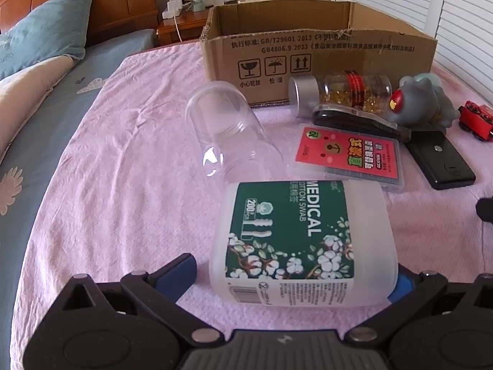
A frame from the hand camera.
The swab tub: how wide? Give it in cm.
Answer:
8
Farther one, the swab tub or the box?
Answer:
box
